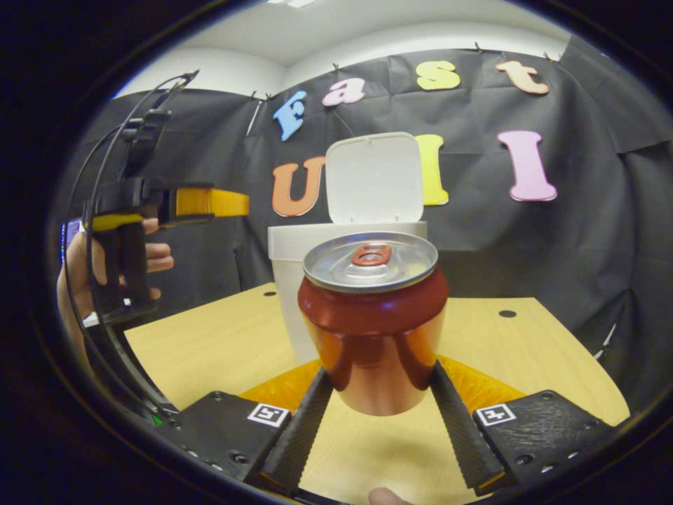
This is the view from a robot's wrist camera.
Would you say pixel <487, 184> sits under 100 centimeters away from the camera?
Yep

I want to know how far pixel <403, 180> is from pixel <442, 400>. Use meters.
Around 0.377 meters

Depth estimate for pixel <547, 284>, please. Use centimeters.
Around 46.8 centimeters

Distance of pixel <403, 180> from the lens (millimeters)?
Around 369 millimeters

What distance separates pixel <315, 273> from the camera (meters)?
Around 0.086 meters

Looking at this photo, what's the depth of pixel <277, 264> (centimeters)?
Around 28.5 centimeters

